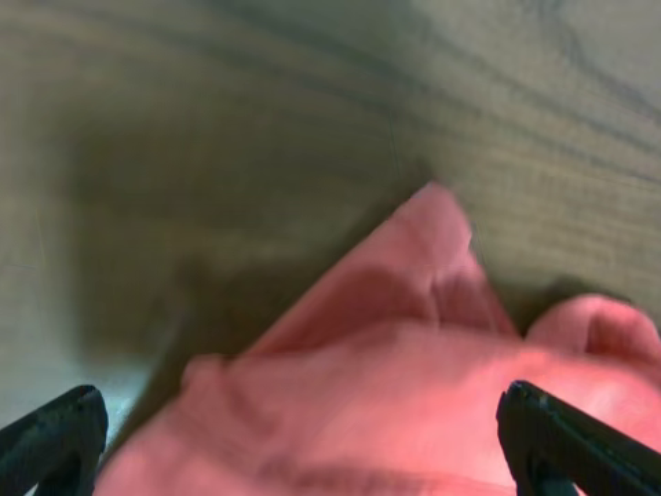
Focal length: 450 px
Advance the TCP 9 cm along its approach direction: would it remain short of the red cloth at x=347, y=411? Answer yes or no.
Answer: no
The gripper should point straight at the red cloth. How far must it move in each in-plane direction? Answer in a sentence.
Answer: Relative to where the gripper currently aims, the red cloth lies 1.6 cm right and 4.5 cm down.
